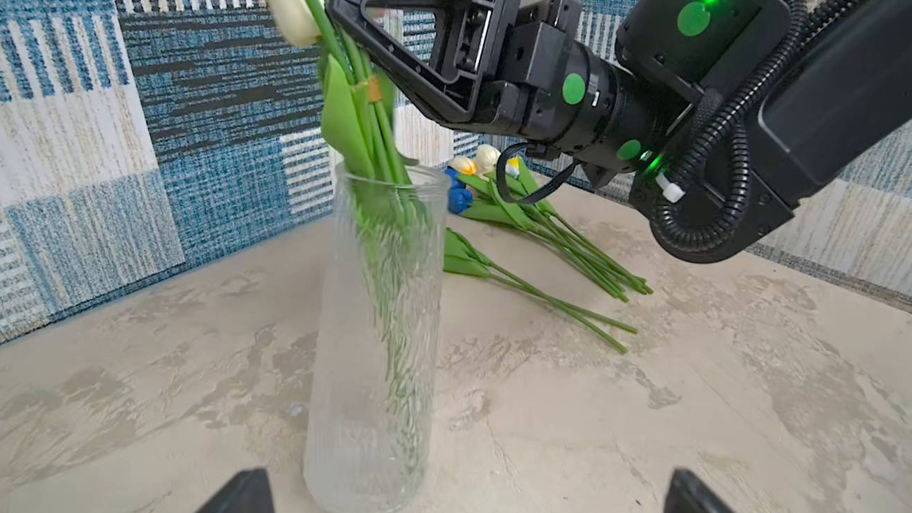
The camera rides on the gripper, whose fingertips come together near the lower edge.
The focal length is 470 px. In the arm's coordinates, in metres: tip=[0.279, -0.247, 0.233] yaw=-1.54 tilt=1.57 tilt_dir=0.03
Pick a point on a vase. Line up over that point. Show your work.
Vase: at (389, 428)
Where the gripper would land: below the image
Error right in the image ≈ -0.040 m
Error up in the image ≈ 0.139 m
Image right, in the arm's axes = (cos(yaw), sin(yaw)) = (cos(-1.54), sin(-1.54)) = (0.031, -1.000)
Image up, in the arm's axes = (-sin(yaw), cos(yaw)) = (1.000, 0.031)
Move = error right × image right + error up × image up = -0.040 × (0.031, -1.000) + 0.139 × (1.000, 0.031) = (0.138, 0.044) m
Target = tip + move = (0.279, -0.247) + (0.138, 0.044) = (0.417, -0.203) m
Length of the move = √(0.138² + 0.044²) = 0.145 m
Lined up before moving (within 0.02 m)? 0.145 ≥ 0.02, so no
